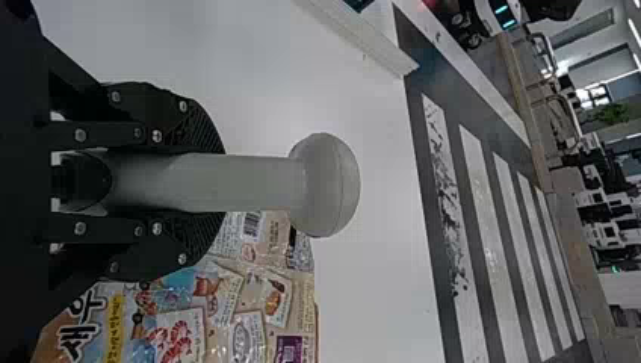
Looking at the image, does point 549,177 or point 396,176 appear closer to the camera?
point 396,176

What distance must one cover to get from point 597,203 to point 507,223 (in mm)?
5501

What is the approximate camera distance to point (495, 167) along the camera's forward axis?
380.3 cm

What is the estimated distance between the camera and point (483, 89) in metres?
4.421

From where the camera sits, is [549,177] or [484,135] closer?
[484,135]

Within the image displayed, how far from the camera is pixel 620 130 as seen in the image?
38.386 feet

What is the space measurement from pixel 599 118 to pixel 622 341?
33.471 feet

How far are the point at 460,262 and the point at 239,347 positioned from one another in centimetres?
249.1

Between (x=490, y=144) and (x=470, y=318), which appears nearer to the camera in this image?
(x=470, y=318)

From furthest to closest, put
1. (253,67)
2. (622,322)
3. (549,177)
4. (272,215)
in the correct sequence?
(622,322) > (549,177) > (253,67) > (272,215)

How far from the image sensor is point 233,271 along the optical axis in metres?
0.248

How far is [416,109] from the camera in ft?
8.586

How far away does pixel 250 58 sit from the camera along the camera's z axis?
0.400m

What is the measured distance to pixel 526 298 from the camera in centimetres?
332.9

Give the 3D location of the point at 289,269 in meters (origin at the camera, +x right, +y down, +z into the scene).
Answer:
(-0.032, 0.079, 0.288)

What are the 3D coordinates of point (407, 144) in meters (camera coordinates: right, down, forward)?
(0.158, -0.069, 0.634)

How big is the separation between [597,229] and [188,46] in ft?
30.121

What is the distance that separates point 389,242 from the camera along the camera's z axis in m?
0.498

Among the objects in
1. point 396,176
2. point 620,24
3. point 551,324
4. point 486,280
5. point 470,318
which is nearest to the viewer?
point 396,176

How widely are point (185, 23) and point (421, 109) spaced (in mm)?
2550

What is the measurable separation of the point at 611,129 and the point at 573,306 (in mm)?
10381

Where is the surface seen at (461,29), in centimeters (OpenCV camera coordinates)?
(173.0, -191.5, 414.4)

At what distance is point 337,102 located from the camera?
1.666 feet
